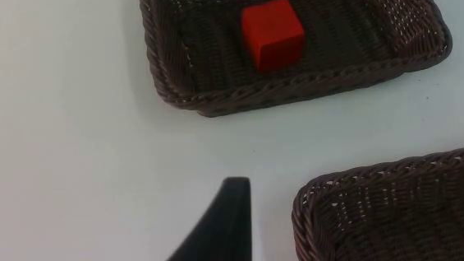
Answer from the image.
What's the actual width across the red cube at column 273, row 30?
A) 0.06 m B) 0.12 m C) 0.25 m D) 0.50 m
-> A
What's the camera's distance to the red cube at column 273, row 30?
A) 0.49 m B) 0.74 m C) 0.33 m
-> A
